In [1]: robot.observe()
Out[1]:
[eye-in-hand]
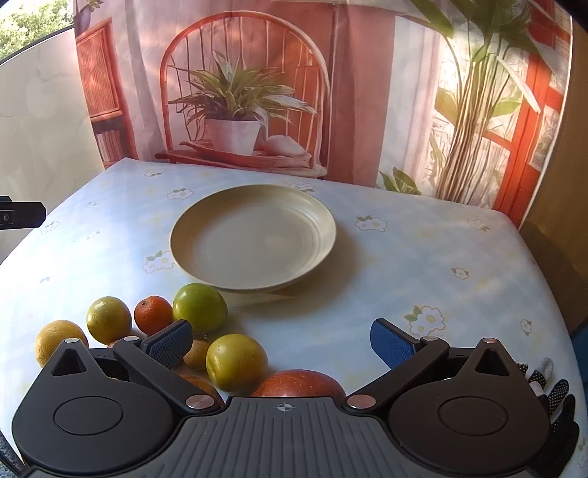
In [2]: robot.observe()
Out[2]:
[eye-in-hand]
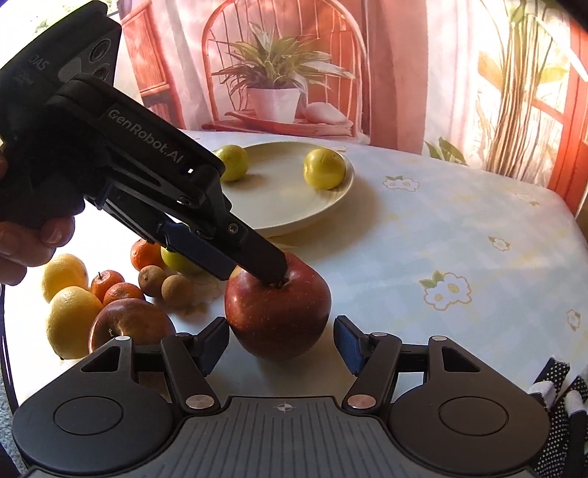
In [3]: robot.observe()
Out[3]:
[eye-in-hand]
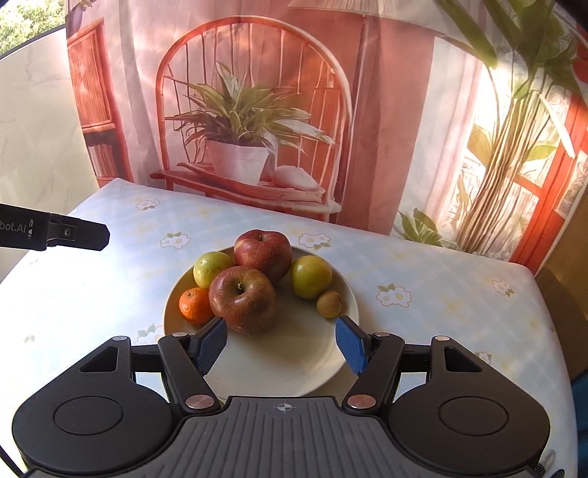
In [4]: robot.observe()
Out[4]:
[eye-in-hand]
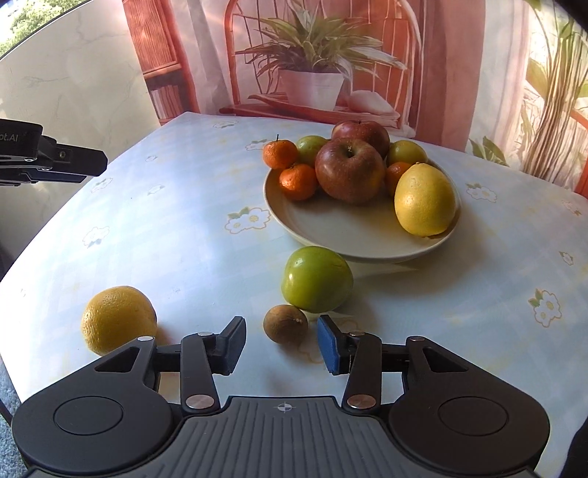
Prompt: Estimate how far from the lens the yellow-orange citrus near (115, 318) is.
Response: 15.7cm, roughly.

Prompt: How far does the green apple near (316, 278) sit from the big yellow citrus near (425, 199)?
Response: Best guess: 11.0cm.

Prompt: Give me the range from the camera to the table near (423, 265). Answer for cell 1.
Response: Depth: 30.2cm.

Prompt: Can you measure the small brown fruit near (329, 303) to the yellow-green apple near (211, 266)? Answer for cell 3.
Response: My estimate is 12.9cm.

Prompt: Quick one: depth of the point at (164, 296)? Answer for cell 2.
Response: It's about 20.2cm away.

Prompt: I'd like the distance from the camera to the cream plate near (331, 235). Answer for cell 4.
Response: Roughly 24.0cm from the viewpoint.

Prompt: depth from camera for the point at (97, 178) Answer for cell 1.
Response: Roughly 52.4cm.

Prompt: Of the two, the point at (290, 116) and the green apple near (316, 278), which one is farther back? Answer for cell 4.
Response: The point at (290, 116) lies farther out.

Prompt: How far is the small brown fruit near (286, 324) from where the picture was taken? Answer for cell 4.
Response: 17.0cm, roughly.

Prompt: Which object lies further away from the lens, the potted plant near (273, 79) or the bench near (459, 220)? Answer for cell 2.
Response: The farther one is the potted plant.

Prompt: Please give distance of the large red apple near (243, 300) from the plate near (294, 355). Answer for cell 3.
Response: Roughly 7.6cm.

